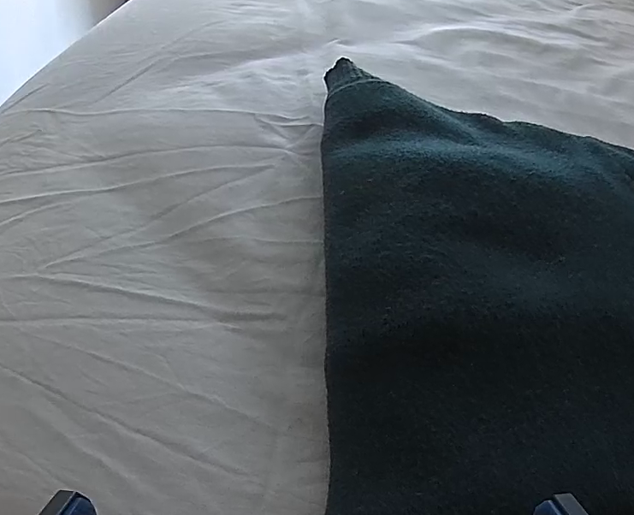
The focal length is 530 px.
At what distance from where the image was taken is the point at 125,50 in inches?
18.36

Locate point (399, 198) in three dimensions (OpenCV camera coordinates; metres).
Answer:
(0.037, -0.027, 0.236)

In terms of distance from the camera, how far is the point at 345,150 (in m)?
0.278

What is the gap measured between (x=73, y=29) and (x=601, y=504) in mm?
2089

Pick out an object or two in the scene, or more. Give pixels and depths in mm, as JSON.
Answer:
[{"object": "bed", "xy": [72, 274], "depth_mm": 249}]

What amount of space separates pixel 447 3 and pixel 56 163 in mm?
585

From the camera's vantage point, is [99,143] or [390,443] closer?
[390,443]

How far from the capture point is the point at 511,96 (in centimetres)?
43.9

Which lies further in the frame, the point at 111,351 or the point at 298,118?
the point at 298,118

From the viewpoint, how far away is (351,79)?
0.340m

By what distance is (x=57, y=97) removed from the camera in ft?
1.292

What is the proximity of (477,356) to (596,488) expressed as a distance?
65 mm

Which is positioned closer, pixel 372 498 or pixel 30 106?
pixel 372 498

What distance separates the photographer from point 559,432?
0.163m

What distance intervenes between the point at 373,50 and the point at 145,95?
22.5 centimetres

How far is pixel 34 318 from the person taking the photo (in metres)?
0.229

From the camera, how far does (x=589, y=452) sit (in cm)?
15.8

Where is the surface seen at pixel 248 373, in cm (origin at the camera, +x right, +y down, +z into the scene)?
(-2.8, 4.7, 21.2)
